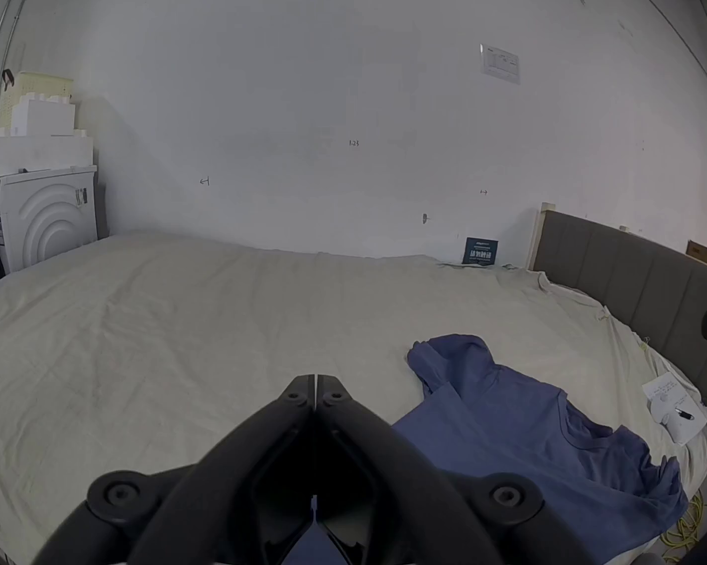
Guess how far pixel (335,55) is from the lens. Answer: About 91.4 cm.
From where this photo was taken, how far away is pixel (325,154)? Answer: That's 107.3 cm.
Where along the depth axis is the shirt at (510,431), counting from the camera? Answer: Roughly 36.1 cm.
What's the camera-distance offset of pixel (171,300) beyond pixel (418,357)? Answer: Something like 8.4 cm.
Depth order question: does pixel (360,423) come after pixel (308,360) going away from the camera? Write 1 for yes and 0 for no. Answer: 0
